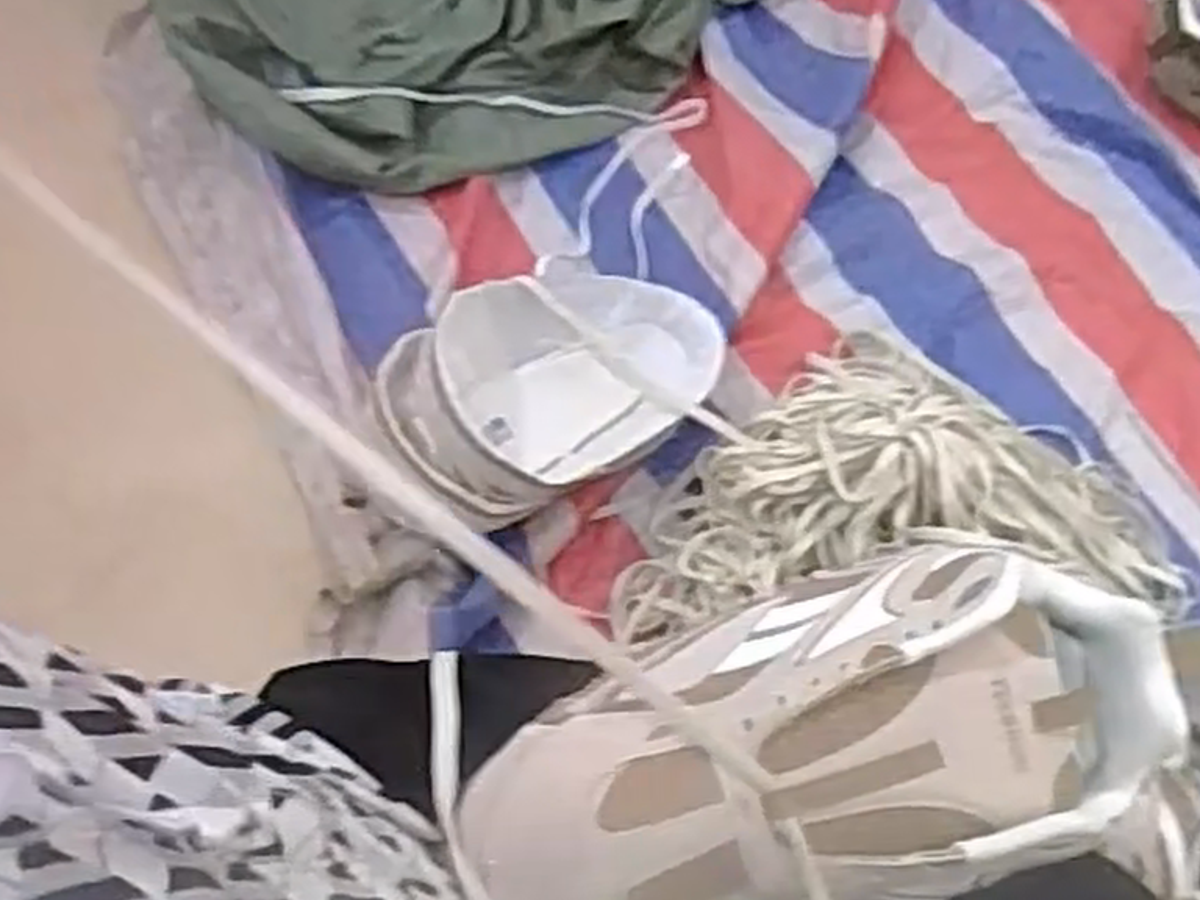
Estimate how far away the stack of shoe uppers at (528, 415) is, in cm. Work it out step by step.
Opposite edges: (400, 459), (705, 308)
Actual size ≈ 24.8 cm
Size in pixels = √((705 − 400)² + (459 − 308)²) = 340 px
Focal length ≈ 1230 px
Depth = focal length × actual size ÷ size in pixels = 1230 × 24.8 ÷ 340 = 89.7 cm
